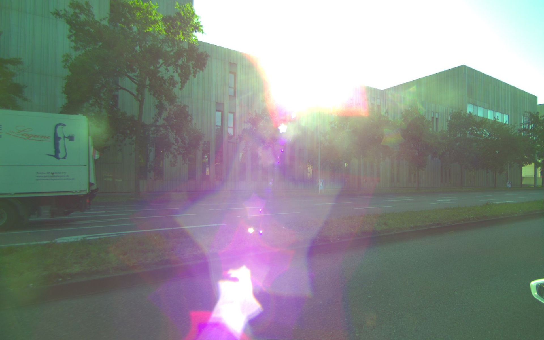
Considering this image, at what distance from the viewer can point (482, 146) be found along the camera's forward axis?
43.4 metres

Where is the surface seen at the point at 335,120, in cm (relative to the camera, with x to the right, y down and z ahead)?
(647, -523, 2947)

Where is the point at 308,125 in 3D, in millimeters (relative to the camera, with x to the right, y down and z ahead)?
(4060, -5369, 33200)

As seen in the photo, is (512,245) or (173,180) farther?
(173,180)

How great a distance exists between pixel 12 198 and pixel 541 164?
3260 inches

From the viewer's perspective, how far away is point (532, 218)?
9.67 m

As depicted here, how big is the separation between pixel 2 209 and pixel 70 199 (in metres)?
1.41

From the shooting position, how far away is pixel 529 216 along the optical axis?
1015 cm

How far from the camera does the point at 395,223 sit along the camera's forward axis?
6.93 m

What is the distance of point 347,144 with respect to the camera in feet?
86.6

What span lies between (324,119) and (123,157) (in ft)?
74.0

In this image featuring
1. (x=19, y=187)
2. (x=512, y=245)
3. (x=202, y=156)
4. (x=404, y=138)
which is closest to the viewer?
(x=512, y=245)

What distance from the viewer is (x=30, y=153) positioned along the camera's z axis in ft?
23.4

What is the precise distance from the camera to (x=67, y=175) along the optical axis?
7.50m

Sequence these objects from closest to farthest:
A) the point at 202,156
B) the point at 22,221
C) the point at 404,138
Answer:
the point at 22,221 < the point at 202,156 < the point at 404,138

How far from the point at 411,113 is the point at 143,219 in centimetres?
3352

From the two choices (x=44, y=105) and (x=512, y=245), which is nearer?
(x=512, y=245)

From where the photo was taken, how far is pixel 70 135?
7537 millimetres

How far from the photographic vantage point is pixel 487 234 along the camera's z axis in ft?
23.0

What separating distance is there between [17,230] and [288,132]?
16958 millimetres

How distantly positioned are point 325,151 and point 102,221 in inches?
854

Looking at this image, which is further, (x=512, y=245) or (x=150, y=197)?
(x=150, y=197)

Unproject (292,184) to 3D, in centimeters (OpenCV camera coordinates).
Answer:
(213, 141, 3204)
